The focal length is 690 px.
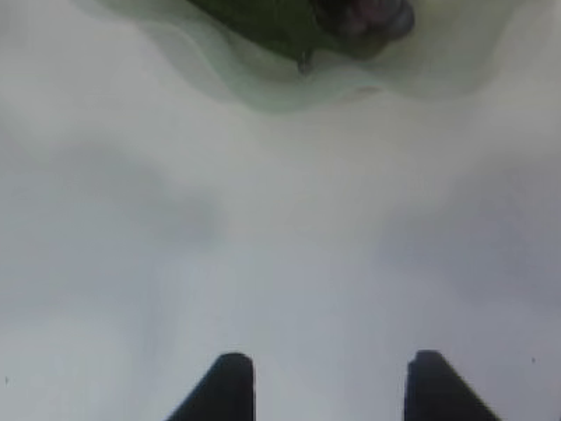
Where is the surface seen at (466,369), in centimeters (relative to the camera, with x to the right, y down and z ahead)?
(8.2, 7.0, 29.8)

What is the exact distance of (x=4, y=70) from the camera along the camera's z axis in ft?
0.993

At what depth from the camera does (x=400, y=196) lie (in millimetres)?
312

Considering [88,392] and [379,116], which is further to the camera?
[379,116]

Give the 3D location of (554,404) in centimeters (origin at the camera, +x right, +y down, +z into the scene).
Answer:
(12.1, 8.6, 29.9)

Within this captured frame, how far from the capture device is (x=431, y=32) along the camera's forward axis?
0.320 m

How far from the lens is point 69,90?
0.997ft

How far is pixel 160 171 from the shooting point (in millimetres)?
301

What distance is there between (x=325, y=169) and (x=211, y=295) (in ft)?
0.248

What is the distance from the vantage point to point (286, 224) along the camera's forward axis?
303mm

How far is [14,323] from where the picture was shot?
0.282 m

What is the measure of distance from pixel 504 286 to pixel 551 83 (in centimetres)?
10.5

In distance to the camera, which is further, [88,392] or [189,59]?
[189,59]

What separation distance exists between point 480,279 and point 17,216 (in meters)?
0.201

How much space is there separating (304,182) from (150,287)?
3.17 inches

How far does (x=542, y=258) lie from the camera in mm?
313

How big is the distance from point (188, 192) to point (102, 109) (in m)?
0.051

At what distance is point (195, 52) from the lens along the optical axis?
0.314 meters

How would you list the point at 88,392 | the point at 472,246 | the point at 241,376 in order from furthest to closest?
the point at 472,246 → the point at 88,392 → the point at 241,376

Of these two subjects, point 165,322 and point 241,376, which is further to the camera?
point 165,322

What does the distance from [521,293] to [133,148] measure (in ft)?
0.605

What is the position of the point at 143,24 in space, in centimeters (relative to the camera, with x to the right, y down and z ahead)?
(-6.1, -8.3, 31.4)

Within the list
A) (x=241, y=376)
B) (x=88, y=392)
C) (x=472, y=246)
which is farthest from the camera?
(x=472, y=246)
